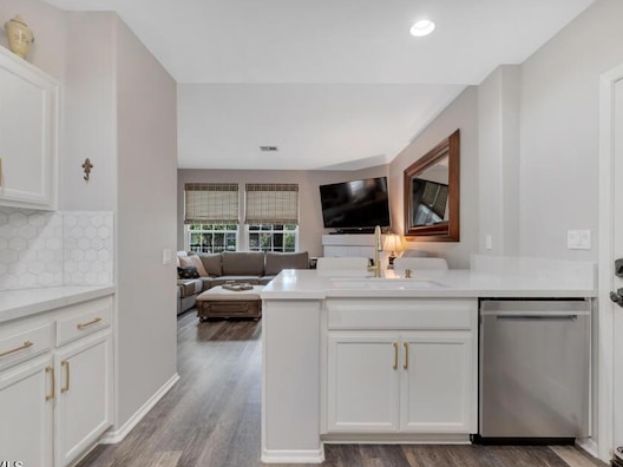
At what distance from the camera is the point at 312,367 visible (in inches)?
69.7

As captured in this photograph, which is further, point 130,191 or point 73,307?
point 130,191

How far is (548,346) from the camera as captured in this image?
1846 mm

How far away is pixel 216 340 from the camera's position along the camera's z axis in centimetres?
388

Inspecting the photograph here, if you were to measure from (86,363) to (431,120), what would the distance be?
3.95 metres

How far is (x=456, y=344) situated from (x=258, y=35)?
7.23 feet

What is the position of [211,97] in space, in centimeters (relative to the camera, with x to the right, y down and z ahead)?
(-100, -137, 346)

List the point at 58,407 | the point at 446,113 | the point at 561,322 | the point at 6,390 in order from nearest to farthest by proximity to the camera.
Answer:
the point at 6,390 < the point at 58,407 < the point at 561,322 < the point at 446,113

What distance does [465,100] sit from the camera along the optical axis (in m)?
3.16

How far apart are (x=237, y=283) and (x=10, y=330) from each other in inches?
183

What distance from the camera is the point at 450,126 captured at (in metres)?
3.50

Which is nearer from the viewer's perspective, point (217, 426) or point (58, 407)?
point (58, 407)

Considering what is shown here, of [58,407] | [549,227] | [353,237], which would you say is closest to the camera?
[58,407]

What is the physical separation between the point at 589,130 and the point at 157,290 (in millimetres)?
2923

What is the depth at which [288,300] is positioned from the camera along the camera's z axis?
177 cm

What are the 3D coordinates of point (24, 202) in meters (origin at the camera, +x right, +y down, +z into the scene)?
(-1.46, -0.16, 1.76)

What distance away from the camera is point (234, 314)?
4657mm

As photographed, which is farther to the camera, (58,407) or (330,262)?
(330,262)

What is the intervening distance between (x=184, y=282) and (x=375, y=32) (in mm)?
4489

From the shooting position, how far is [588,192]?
1892mm

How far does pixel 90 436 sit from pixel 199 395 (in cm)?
86

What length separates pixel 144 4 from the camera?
193cm

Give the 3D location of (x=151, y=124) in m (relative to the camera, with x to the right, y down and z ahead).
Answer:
(-1.14, -0.78, 2.46)
